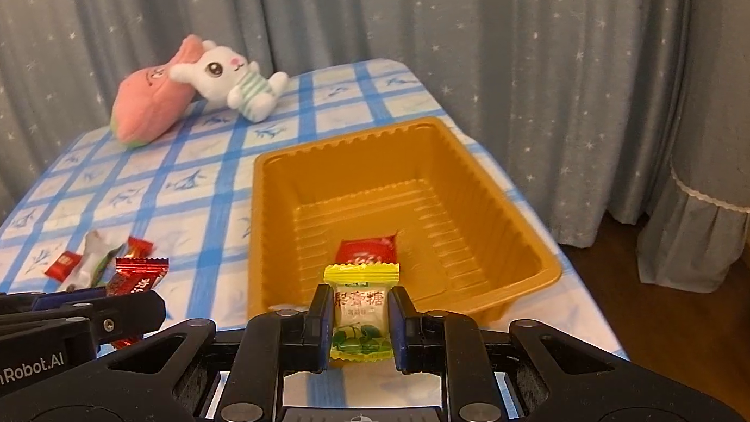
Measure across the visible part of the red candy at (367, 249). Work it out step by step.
Real span ≈ 5.1 cm
Endpoints: (337, 250), (396, 249)
Apparent span = √((396 − 337)² + (250 − 249)²) = 59 px
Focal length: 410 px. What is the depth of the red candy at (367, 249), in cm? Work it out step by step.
Distance from the camera = focal length × real span / apparent span = 410 × 5.1 / 59 = 35.4 cm
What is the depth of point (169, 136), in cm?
69.4
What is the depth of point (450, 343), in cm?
8.1
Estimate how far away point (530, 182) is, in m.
1.216
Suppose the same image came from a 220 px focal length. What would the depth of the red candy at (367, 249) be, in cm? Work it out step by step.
Distance from the camera = focal length × real span / apparent span = 220 × 5.1 / 59 = 19.0 cm
